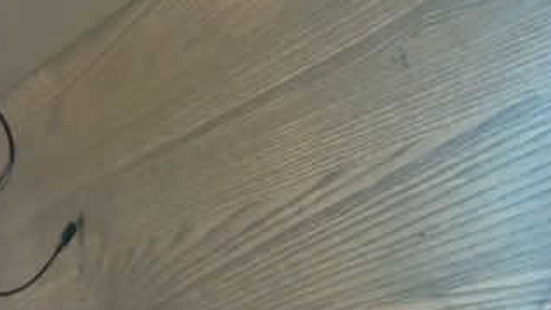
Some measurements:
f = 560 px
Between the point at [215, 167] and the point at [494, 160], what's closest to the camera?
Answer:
the point at [494, 160]
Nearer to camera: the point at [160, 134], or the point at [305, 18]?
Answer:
the point at [305, 18]
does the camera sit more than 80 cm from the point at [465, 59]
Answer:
no
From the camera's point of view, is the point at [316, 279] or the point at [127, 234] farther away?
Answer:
the point at [127, 234]
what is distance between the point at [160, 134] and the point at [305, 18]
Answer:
approx. 20.6 cm
